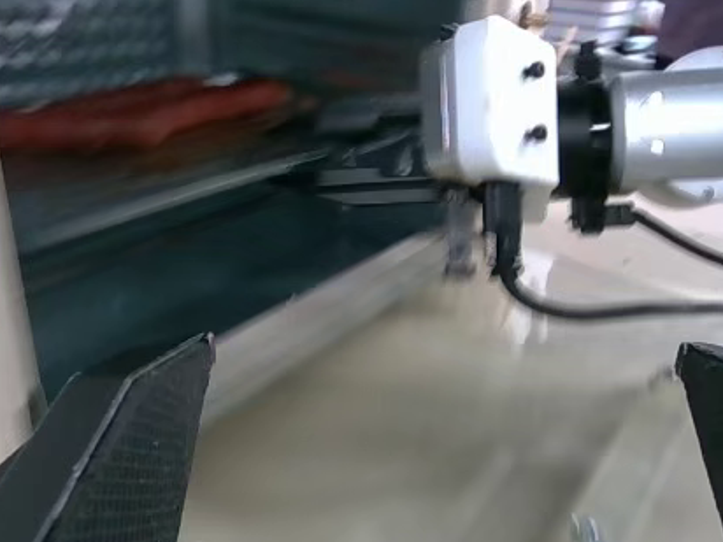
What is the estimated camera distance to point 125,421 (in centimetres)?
7.1

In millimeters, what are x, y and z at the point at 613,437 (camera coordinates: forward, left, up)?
(285, -107, -71)

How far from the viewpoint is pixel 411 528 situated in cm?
23.8

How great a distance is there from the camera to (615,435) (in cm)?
28.6

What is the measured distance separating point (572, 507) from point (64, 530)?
0.744ft

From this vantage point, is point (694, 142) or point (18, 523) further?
point (694, 142)

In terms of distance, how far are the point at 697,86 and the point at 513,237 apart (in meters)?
0.087

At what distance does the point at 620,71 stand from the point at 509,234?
3.03 inches

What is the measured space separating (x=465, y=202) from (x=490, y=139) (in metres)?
0.058

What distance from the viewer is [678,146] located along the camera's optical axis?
0.827 ft

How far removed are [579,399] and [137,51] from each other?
291 mm

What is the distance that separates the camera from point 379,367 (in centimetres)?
31.9

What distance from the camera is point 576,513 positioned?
0.247 metres

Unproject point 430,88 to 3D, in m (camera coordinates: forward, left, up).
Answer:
(0.243, -0.024, 0.063)

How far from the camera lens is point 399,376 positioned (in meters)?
0.315

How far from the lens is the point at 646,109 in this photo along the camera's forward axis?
251mm

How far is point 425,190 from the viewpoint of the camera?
0.287m

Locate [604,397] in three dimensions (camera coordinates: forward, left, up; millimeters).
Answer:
(309, -112, -58)
